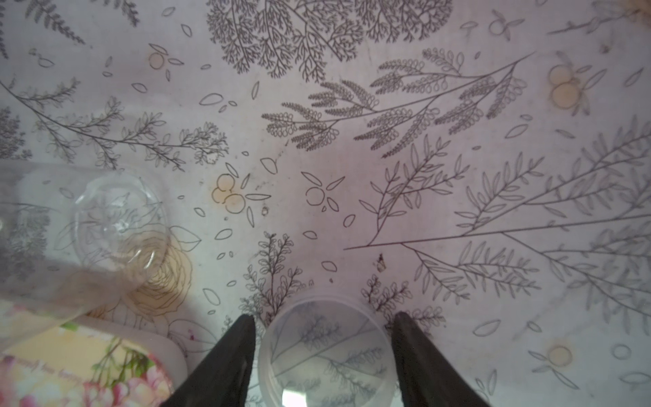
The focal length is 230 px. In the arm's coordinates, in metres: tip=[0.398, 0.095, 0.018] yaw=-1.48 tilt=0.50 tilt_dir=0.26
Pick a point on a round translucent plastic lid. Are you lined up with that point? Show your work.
Round translucent plastic lid: pixel (326, 363)
Going straight down, the gripper lands at: (324, 321)
Offset right in the picture ≈ 0.001 m
Offset up in the picture ≈ -0.018 m
Picture right, in the arm's axes = (cos(yaw), sin(yaw)) = (cos(-1.48), sin(-1.48)) = (0.091, -0.996)
Picture up, in the arm's axes = (-sin(yaw), cos(yaw)) = (0.996, 0.091)
Move = offset right × picture right + offset up × picture up = 0.001 × (0.091, -0.996) + (-0.018) × (0.996, 0.091) = (-0.018, -0.003) m
Target = tip + move = (0.398, 0.095) + (-0.018, -0.003) = (0.380, 0.092) m
Distance to move = √((-0.018)² + (-0.003)²) = 0.018 m
Lined up (within 0.02 m)? 0.018 < 0.02, so yes
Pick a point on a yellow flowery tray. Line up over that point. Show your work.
Yellow flowery tray: pixel (75, 366)
Going straight down, the gripper lands at: (324, 321)
Offset right in the picture ≈ -0.120 m
Offset up in the picture ≈ -0.025 m
Picture right, in the arm's axes = (cos(yaw), sin(yaw)) = (cos(-1.48), sin(-1.48)) = (0.091, -0.996)
Picture up, in the arm's axes = (-sin(yaw), cos(yaw)) = (0.996, 0.091)
Move = offset right × picture right + offset up × picture up = -0.120 × (0.091, -0.996) + (-0.025) × (0.996, 0.091) = (-0.036, 0.117) m
Target = tip + move = (0.398, 0.095) + (-0.036, 0.117) = (0.362, 0.212) m
Distance to move = √((-0.036)² + 0.117²) = 0.122 m
Lined up already (within 0.02 m)? 0.122 ≥ 0.02, so no
